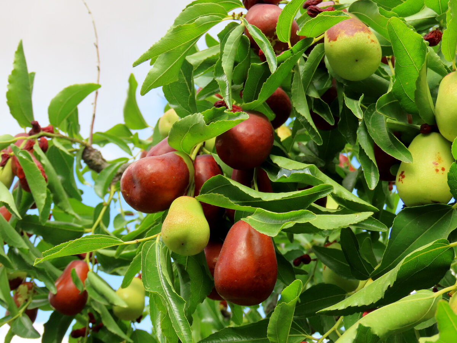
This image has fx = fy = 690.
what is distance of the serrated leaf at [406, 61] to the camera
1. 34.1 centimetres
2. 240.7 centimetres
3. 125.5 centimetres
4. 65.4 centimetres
1

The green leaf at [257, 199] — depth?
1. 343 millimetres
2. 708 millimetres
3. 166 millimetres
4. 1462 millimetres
1

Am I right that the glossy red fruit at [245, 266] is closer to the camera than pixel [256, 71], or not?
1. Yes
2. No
1

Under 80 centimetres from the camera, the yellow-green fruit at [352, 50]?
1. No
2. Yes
2

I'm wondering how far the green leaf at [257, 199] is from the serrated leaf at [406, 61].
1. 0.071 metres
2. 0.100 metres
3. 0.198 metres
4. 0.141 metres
2

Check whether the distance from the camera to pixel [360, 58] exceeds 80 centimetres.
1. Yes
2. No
2

